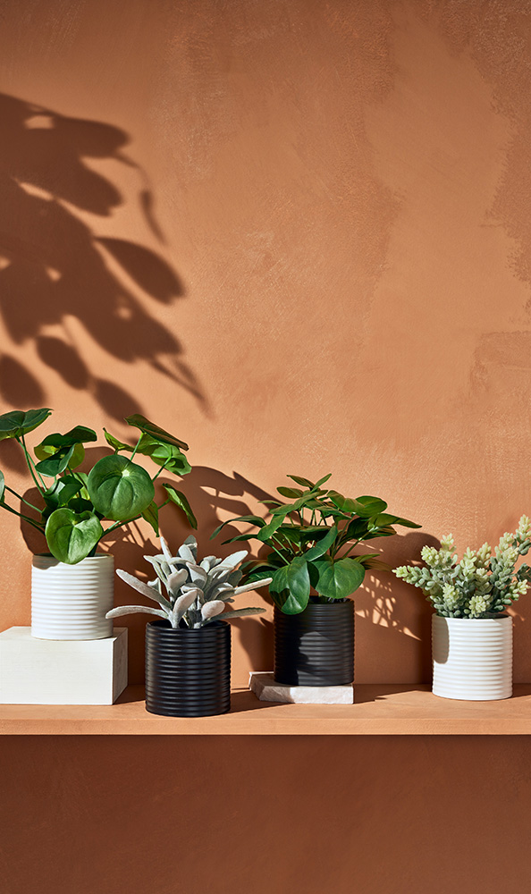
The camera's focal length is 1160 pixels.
What's the depth to the white marble stand located at (299, 692)? I need it in centimeters. Roughly is fine. Just the number.
Answer:
149
What's the depth to the dark green foliage plant located at (316, 543)? I need it in centimeters. Roughly is fine. Just the number.
Answer:
155
What's the depth to the white ribbed ceramic pot located at (71, 597)? I need it in centimeters. Roughly is fine. Just the number.
Answer:
148
What's the depth to the black ribbed ceramic pot located at (188, 670)? I need it in centimeters. Roughly is fine. Just the number.
Answer:
142
What's the depth to the pale green succulent plant located at (191, 586)? I need it in centimeters. Roughly is fine. Just the number.
Answer:
144
What's the depth to the spot at pixel (12, 319)? I need it in centimeters. Roughly is fine. Just the number.
Answer:
164
At what distance from the camera does the spot at pixel (332, 311) appear? I need it in centimeters. Roughly is fine. Just the number.
Answer:
167
Please give distance of the white marble stand located at (299, 692) from the pale green succulent plant located at (191, 586). I need it in centimeters. Roughly is fine. Just the number.
Answer:
20
